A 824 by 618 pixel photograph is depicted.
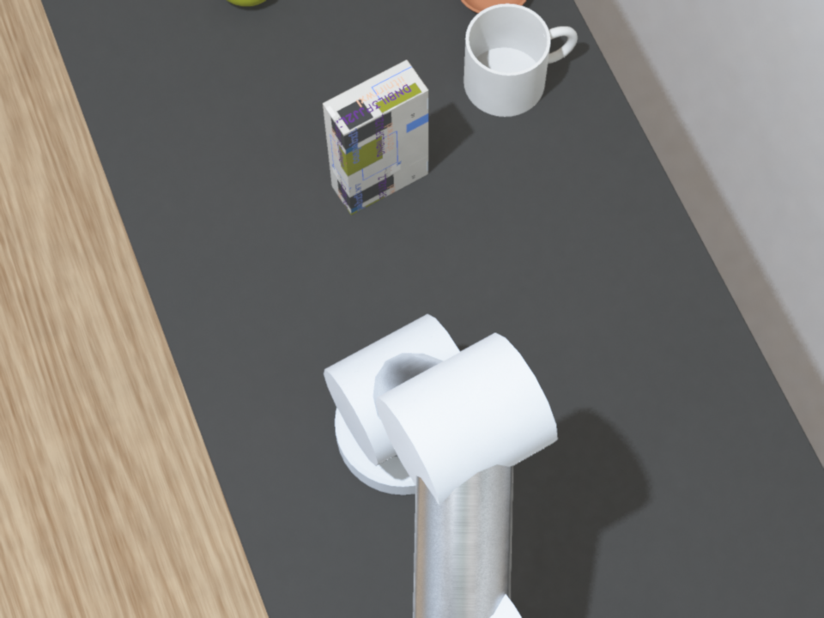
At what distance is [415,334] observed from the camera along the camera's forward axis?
1438 millimetres

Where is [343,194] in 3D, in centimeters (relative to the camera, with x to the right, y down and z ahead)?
(-7.2, -12.0, 164.7)

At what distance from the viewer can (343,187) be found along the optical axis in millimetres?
1630

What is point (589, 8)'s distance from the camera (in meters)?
2.617

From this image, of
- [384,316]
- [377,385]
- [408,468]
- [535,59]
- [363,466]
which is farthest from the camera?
[535,59]

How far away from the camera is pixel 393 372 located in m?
1.376

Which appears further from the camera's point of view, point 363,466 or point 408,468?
point 363,466

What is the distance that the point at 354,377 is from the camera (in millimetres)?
1416

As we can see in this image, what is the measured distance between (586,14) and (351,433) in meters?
1.318

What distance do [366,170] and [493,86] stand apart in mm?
174

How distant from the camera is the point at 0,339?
2516mm

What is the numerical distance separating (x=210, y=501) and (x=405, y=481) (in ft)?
3.123

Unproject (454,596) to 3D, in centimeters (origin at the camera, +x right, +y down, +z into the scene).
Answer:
(3.3, 22.6, 123.2)

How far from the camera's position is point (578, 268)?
1640 millimetres

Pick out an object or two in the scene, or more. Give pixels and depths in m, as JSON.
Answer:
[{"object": "box", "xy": [378, 136], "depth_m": 1.553}]

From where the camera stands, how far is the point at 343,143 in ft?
5.021

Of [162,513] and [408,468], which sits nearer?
[408,468]

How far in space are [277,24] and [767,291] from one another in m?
0.910
